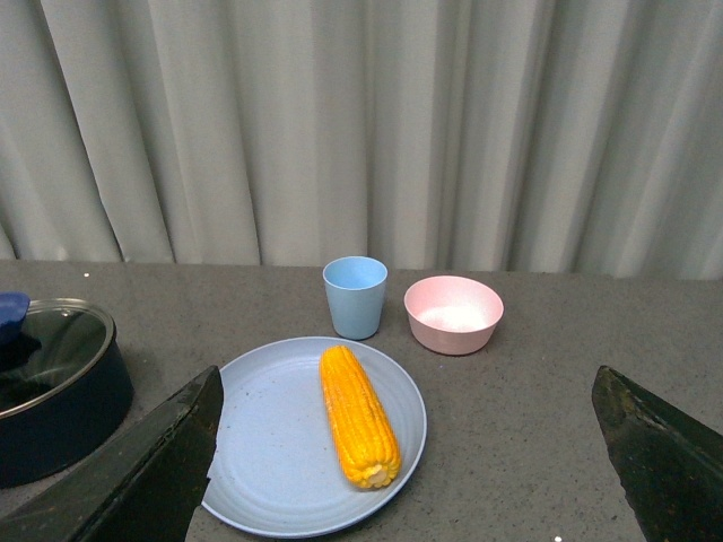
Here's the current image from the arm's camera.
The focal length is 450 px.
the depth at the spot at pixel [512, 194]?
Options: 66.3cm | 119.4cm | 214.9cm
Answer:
66.3cm
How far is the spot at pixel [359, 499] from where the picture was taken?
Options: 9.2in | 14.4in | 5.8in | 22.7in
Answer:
14.4in
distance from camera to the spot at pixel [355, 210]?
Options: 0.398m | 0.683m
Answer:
0.683m
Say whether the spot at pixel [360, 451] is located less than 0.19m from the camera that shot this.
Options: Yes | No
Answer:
No
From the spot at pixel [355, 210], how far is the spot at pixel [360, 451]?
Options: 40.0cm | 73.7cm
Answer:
40.0cm
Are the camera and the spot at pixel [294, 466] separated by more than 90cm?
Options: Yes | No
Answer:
No
